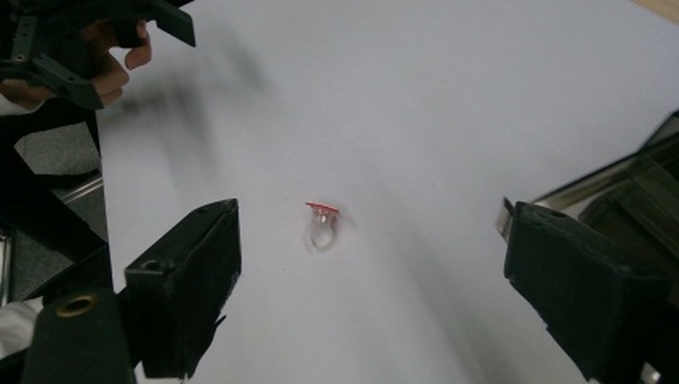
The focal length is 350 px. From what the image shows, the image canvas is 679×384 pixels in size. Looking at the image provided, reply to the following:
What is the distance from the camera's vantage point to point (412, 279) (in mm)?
229

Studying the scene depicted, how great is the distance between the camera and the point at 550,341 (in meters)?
0.195

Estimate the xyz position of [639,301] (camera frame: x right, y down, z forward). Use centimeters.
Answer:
(5.4, 2.0, 6.2)

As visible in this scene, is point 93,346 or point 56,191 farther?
point 56,191

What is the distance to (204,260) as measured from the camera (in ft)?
0.246

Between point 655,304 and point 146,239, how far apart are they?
0.321 meters

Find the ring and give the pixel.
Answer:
[321,224]

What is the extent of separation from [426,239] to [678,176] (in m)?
0.131

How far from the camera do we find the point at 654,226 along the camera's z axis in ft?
0.570

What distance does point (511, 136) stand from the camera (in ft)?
0.869

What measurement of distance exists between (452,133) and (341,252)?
129 millimetres

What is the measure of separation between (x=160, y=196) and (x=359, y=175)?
0.182 metres

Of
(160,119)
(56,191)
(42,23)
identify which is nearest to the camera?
(42,23)

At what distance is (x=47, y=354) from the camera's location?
0.050 metres

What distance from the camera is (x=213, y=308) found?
0.079 m

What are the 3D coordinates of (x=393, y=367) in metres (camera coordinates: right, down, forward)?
(0.032, 0.105, 0.206)

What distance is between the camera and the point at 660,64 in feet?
0.870

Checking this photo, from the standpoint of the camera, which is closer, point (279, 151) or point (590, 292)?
point (590, 292)
